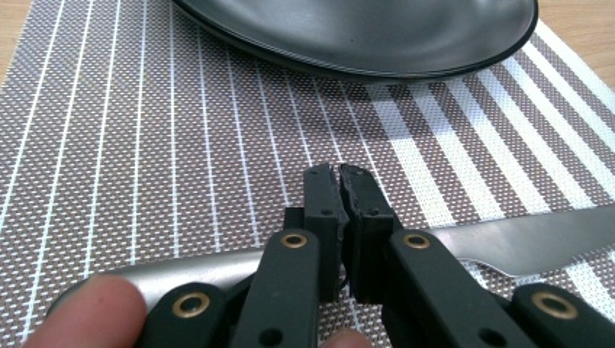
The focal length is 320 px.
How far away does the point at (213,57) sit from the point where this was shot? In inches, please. 5.9 in from the camera.
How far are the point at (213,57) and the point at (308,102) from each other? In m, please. Around 0.051 m, point to point.
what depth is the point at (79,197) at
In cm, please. Roughly 10.5 cm.
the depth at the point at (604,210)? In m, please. It's 0.131 m away.
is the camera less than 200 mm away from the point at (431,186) Yes.
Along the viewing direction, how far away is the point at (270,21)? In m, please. Close to 0.160 m.
